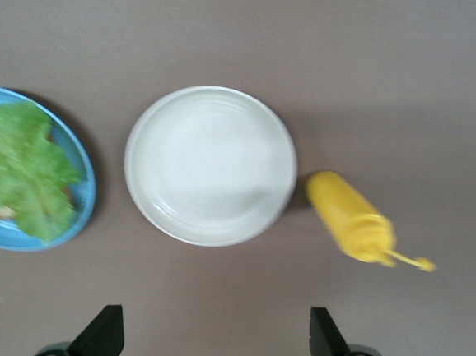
Sweeping a sheet leftward across the whole view, which ends up covered first: the lettuce or the yellow mustard bottle at (362,232)?

the yellow mustard bottle

Splitting the photo into two halves along a vertical line through the gripper, is the lettuce found in the right or left part?

left

Scanning this photo from bottom to top, which of the lettuce or the yellow mustard bottle at (362,232) do you reach last?

the lettuce

